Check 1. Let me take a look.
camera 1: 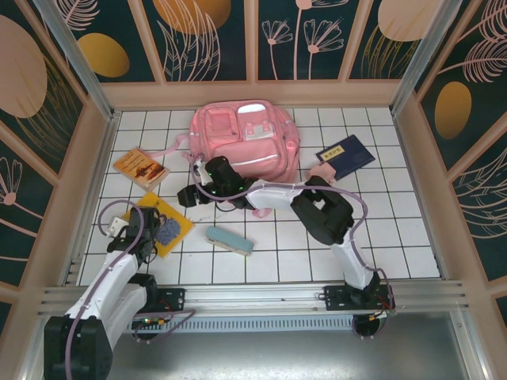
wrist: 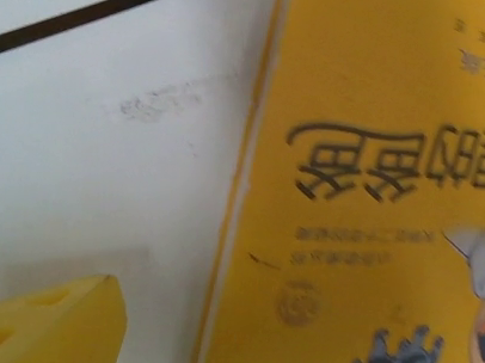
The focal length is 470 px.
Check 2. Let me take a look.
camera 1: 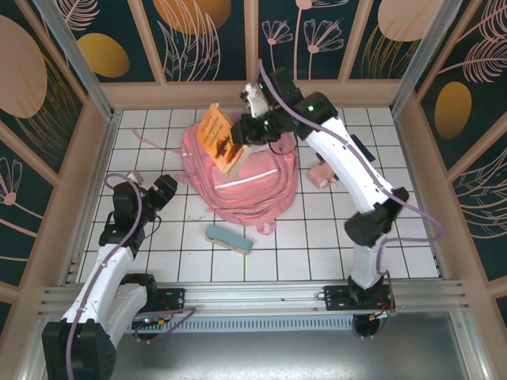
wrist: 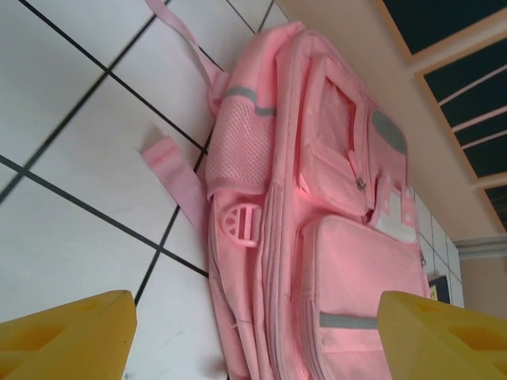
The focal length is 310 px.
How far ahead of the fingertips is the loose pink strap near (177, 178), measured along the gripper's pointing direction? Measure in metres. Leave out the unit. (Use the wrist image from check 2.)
0.158
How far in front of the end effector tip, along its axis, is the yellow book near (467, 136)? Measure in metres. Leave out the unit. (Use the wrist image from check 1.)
0.037
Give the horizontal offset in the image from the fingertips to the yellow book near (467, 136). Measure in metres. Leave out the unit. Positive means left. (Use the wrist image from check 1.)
-0.039
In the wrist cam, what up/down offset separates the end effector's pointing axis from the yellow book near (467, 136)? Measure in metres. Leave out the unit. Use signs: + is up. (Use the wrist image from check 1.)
0.017
